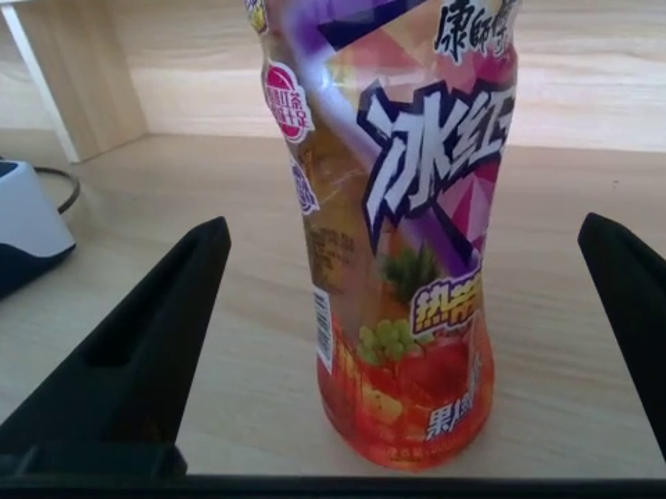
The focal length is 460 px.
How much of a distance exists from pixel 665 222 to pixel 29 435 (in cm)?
32.6

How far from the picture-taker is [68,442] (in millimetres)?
65

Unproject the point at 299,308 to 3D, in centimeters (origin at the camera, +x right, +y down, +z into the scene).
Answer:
(-1.8, 3.2, 24.6)

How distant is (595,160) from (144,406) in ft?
1.283

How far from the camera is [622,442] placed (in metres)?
0.153

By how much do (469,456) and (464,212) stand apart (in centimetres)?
9.8

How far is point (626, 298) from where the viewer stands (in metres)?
0.094

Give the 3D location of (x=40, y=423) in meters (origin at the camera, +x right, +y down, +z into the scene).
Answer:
(-0.041, 0.025, 0.068)

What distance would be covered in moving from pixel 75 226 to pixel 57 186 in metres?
0.123

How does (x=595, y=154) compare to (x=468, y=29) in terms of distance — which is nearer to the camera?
(x=468, y=29)

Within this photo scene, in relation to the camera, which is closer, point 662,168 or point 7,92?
point 662,168

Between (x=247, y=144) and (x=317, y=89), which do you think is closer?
(x=317, y=89)

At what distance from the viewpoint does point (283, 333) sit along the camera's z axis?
0.231m

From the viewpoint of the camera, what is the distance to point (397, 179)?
98 mm

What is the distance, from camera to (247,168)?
440mm

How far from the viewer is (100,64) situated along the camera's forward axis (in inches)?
21.13

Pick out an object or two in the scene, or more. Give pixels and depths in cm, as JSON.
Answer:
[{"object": "bottle", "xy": [397, 237], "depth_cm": 10.8}]

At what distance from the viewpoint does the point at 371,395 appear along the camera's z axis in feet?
0.456
